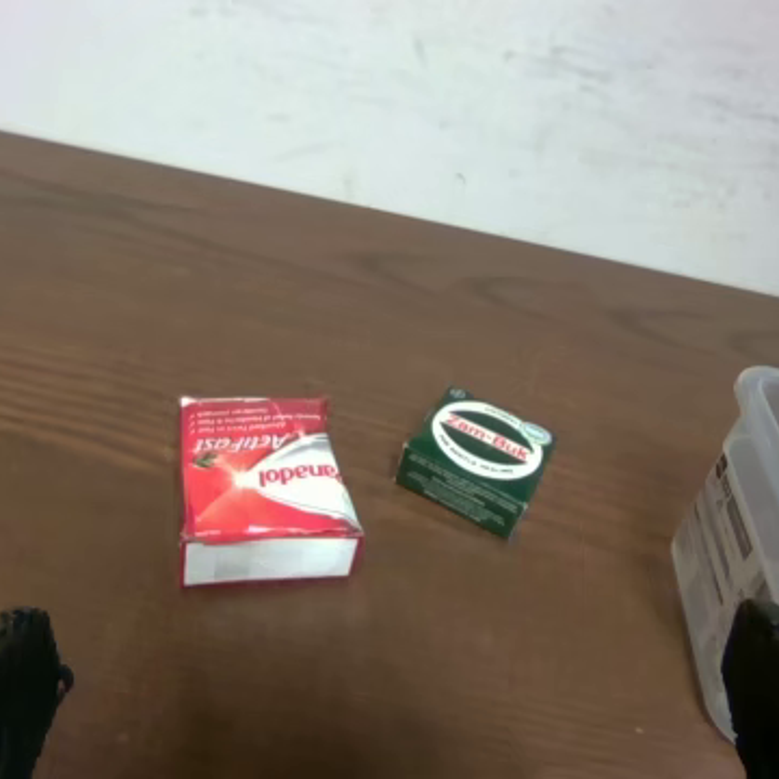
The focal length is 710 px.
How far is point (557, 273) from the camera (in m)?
0.566
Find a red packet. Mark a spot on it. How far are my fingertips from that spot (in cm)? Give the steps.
Where the fingertips would meet: at (368, 639), depth ≈ 9.5 cm
Red packet: at (271, 526), depth ≈ 26.7 cm
Ahead = object depth - fingertip depth = 26.7 - 9.5 = 17.2 cm
Right of the fingertips ≈ -3.8 cm
Down from the fingertips ≈ 1.8 cm
Distance = √(ahead² + right² + down²) = √(17.2² + (-3.8)² + 1.8²) = 17.7 cm
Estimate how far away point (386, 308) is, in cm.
47.5
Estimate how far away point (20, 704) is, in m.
0.087
